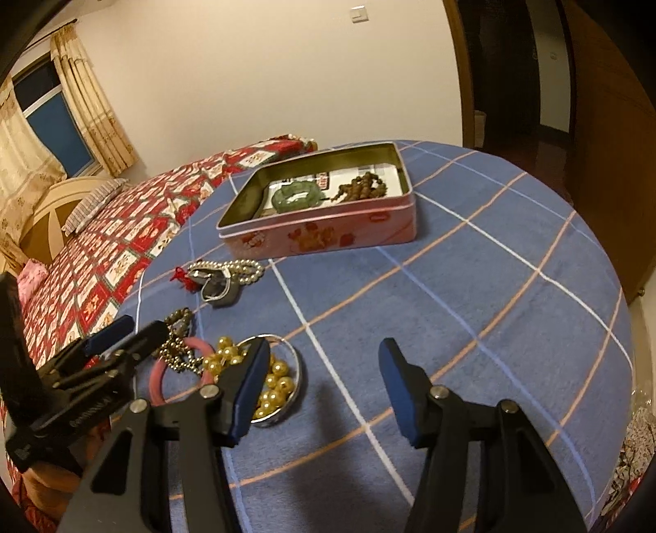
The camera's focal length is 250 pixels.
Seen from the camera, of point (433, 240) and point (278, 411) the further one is point (433, 240).
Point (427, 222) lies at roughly 0.230 m from the camera.
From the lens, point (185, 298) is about 0.254 m away.
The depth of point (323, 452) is 0.123 m.
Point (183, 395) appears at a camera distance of 0.172 m.
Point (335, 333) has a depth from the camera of 0.179 m.
